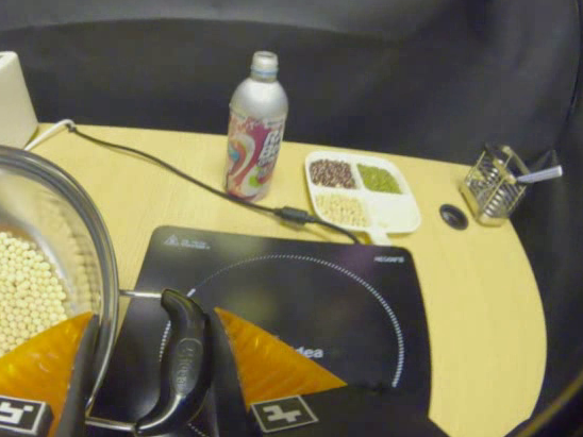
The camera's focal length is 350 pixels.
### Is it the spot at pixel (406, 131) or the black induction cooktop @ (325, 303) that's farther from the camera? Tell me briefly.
The spot at pixel (406, 131), by depth.

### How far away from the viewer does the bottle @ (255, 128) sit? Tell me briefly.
Somewhere near 36.6 centimeters.

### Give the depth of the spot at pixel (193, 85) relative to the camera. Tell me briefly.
Its depth is about 54.1 centimeters.

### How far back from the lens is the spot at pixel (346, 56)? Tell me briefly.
55.5 centimeters or so.

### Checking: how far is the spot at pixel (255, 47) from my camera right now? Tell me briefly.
Looks like 51.5 centimeters.

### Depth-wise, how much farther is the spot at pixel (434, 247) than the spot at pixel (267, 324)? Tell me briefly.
The spot at pixel (434, 247) is 17.2 centimeters farther back.

